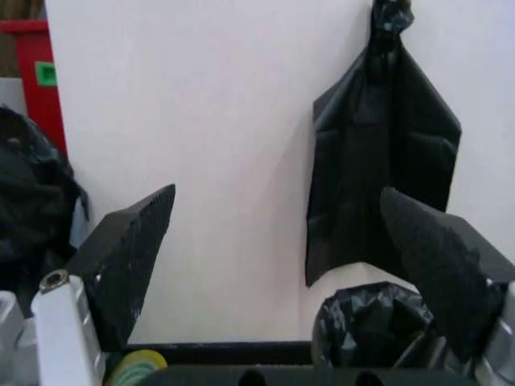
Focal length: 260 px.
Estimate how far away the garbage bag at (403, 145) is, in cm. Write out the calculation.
Actual size ≈ 25.2 cm
Endpoints: (316, 140), (457, 149)
Apparent size = sqrt((457 - 316)^2 + (149 - 140)^2) = 141 px
Depth = focal length * actual size / apparent size = 260 * 25.2 / 141 = 46.5 cm
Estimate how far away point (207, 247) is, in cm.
56.2
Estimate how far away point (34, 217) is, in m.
0.425
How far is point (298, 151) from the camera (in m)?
0.525
